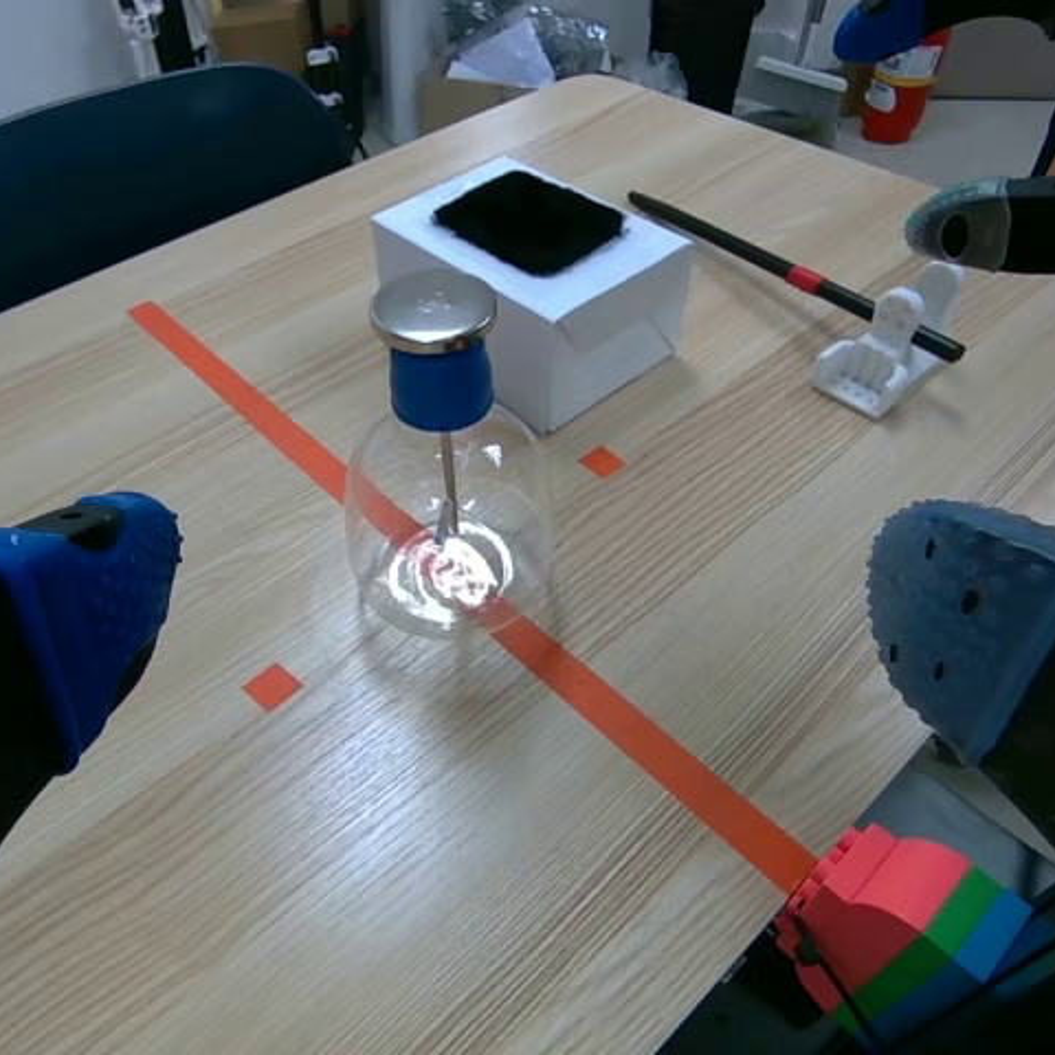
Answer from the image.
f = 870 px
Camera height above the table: 33.1 cm
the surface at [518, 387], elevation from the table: 2.2 cm
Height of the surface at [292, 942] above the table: 0.0 cm
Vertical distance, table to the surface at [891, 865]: 4.9 cm
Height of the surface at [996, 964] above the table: 5.5 cm
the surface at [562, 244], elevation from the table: 8.2 cm
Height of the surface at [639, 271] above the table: 7.7 cm
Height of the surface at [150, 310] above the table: 0.0 cm
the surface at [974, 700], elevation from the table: 24.8 cm
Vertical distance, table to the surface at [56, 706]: 25.0 cm
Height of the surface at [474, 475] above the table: 9.0 cm
